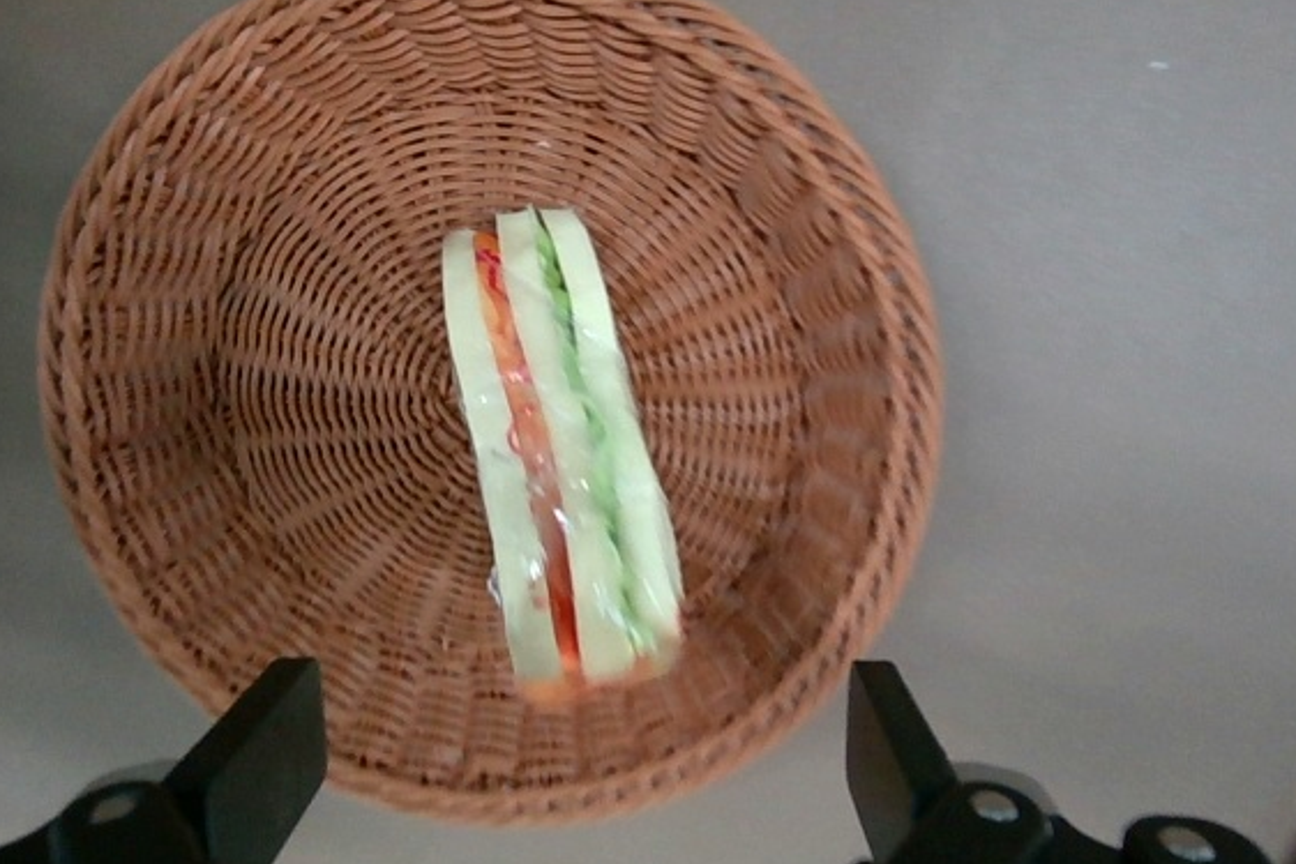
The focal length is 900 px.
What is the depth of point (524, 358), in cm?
26.2
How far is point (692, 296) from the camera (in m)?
0.31
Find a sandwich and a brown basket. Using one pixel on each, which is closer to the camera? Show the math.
Sandwich: pixel (559, 452), depth ≈ 25.2 cm
Brown basket: pixel (192, 171), depth ≈ 29.2 cm
Depths: 25.2 < 29.2
Answer: sandwich
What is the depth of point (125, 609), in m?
0.31
